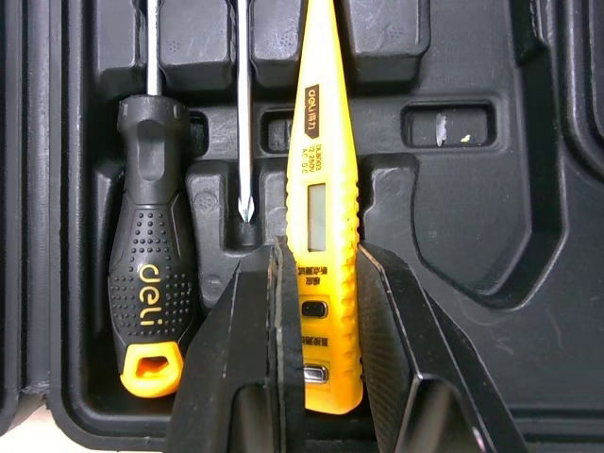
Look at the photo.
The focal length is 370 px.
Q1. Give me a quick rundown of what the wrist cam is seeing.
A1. The camera looks down into a black molded tool case, with a yellow tester pen between two dark gripper jaws. To its left are a black and yellow screwdriver and a bare metal shaft with a pointed tip. The right side of the case has empty molded recesses.

Q2. Okay, pixel column 392, row 329 versus pixel column 557, row 365: which one's closer to the camera?
A2. pixel column 392, row 329

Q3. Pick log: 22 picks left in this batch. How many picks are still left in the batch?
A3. There are 22 picks left.

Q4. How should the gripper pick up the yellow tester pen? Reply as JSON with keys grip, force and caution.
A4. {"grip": "close the jaws on both long sides of the body", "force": "gentle but firm", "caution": "avoid pressing on the small display window or the buttons"}

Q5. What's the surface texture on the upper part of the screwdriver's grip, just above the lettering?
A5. It has a patch of small raised dots.

Q6. Tell me the distance from the viewpoint to the slim yellow tester pen near column 321, row 151. (Unit: mm)
A6. roughly 95 mm

